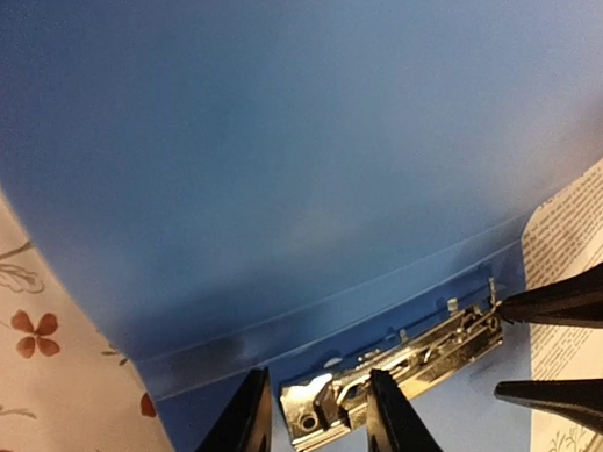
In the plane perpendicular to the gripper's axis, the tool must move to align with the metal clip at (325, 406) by zero inches to the right and one inch down.
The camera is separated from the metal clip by four inches.
